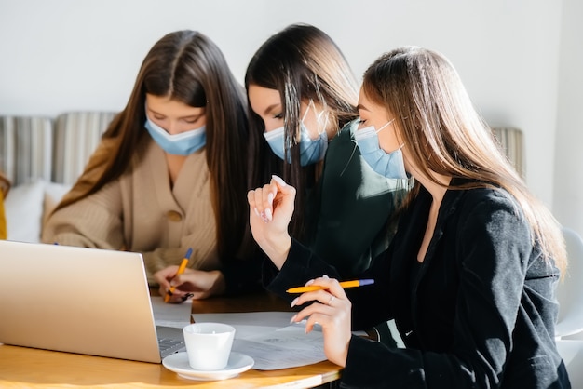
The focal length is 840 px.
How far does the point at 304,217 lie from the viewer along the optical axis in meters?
1.73

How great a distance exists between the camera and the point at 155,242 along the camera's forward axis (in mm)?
2055

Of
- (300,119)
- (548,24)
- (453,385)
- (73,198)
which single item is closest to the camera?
(453,385)

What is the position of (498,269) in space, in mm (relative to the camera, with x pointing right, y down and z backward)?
(293, 106, -1193)

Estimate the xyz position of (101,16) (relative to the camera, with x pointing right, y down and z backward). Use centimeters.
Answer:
(-69, -65, -307)

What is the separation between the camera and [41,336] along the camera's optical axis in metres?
1.28

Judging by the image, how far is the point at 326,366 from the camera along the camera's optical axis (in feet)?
4.07

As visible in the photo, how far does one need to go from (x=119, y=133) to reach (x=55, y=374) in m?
0.95

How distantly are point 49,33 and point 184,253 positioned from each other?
59.6 inches

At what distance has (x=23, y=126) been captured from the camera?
3002 millimetres

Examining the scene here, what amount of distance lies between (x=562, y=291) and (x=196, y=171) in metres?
0.90

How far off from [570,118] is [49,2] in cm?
186

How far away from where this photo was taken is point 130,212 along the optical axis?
206cm

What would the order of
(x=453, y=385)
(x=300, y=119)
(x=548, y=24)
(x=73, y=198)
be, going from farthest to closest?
1. (x=548, y=24)
2. (x=73, y=198)
3. (x=300, y=119)
4. (x=453, y=385)

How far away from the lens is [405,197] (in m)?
1.58

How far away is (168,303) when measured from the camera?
1623 millimetres

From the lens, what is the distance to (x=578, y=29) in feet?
8.32

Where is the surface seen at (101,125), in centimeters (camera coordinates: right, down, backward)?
(-69, -25, -305)

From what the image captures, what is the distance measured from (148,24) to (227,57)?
1.02 ft

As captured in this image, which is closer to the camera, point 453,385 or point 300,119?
point 453,385

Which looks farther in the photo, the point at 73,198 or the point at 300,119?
the point at 73,198

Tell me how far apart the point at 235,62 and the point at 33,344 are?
6.37 feet
